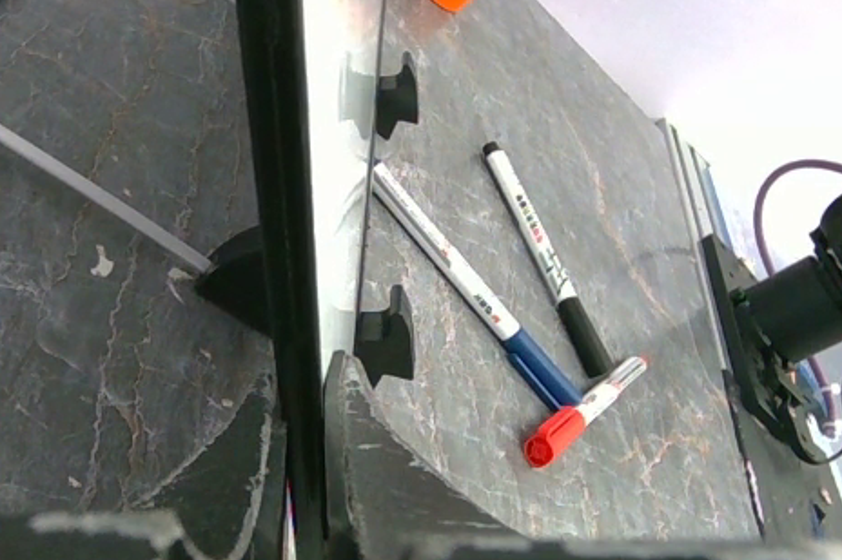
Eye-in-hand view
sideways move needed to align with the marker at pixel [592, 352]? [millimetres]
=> Right: 135 mm
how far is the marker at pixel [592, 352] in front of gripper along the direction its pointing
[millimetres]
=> ~132 mm
